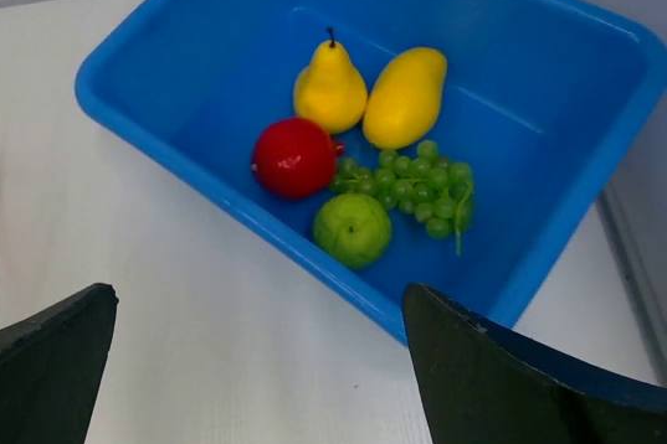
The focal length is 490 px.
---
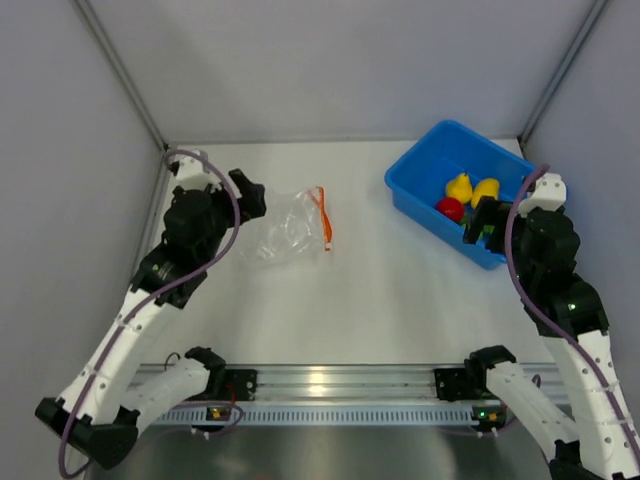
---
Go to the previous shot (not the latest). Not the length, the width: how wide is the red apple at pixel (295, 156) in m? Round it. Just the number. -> 0.07
